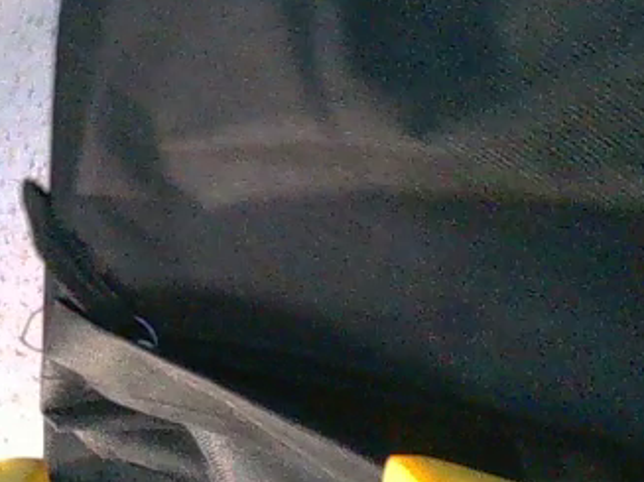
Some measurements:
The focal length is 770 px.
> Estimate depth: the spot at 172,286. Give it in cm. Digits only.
19.6
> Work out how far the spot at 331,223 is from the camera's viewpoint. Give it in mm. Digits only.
178
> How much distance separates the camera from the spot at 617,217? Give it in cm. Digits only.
15.4
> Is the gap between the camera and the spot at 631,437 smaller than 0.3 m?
Yes
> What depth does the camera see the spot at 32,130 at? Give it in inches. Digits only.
11.9
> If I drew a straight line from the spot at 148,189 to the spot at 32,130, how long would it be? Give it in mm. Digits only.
138
